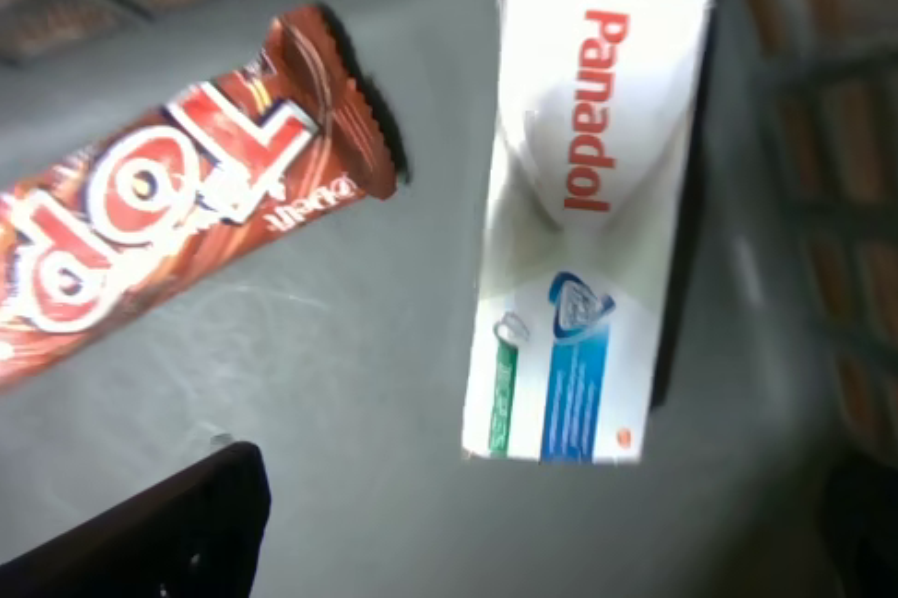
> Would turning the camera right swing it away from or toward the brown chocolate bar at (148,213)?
Away from
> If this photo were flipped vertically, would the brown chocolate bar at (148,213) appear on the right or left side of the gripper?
Left
